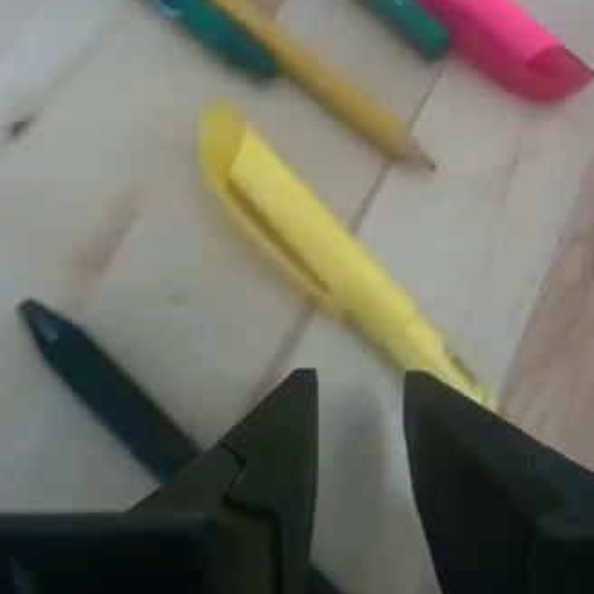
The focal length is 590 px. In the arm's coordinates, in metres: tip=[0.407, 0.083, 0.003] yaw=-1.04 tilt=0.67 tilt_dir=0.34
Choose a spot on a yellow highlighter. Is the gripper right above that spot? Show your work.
Yellow highlighter: pixel (323, 259)
Going straight down, the gripper lands at: (347, 399)
Offset right in the picture ≈ -0.006 m
Offset up in the picture ≈ 0.028 m
Picture right, in the arm's axes = (cos(yaw), sin(yaw)) = (cos(-1.04), sin(-1.04)) = (0.506, -0.862)
Picture up, in the arm's axes = (-sin(yaw), cos(yaw)) = (0.862, 0.506)
Move = offset right × picture right + offset up × picture up = -0.006 × (0.506, -0.862) + 0.028 × (0.862, 0.506) = (0.021, 0.019) m
Goal = tip + move = (0.407, 0.083) + (0.021, 0.019) = (0.428, 0.102) m
Distance to move = √(0.021² + 0.019²) = 0.028 m
Lined up (within 0.02 m)? 0.028 ≥ 0.02, so no
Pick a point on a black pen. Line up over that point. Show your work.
Black pen: pixel (104, 388)
Going straight down, the gripper lands at: (347, 399)
Offset right in the picture ≈ -0.048 m
Offset up in the picture ≈ 0.001 m
Picture right, in the arm's axes = (cos(yaw), sin(yaw)) = (cos(-1.04), sin(-1.04)) = (0.506, -0.862)
Picture up, in the arm's axes = (-sin(yaw), cos(yaw)) = (0.862, 0.506)
Move = offset right × picture right + offset up × picture up = -0.048 × (0.506, -0.862) + 0.001 × (0.862, 0.506) = (-0.023, 0.042) m
Goal = tip + move = (0.407, 0.083) + (-0.023, 0.042) = (0.384, 0.125) m
Distance to move = √((-0.023)² + 0.042²) = 0.048 m
Lined up before moving (within 0.02 m)? 0.048 ≥ 0.02, so no
